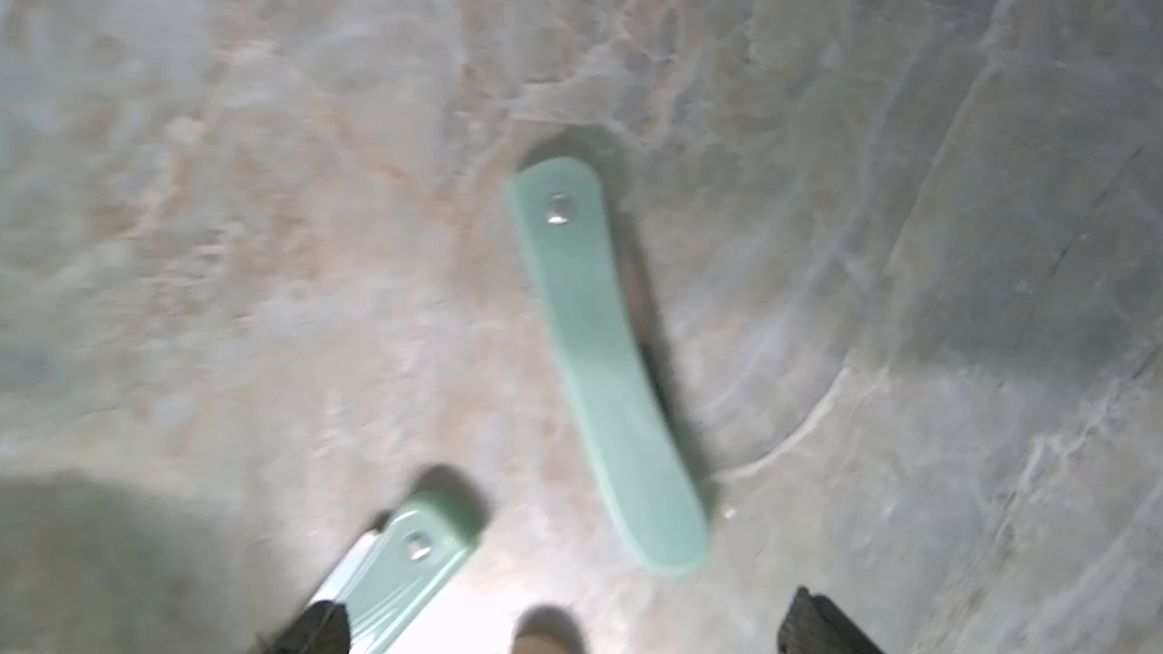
> How much distance separates the camera from the mint table knife at x=607, y=367?
14.0 cm
> I'm about to grab the mint table knife at x=607, y=367. How wide is it?
2.1 cm
> Estimate the physical length of the mint table knife at x=607, y=367 from the picture.
10.0 cm
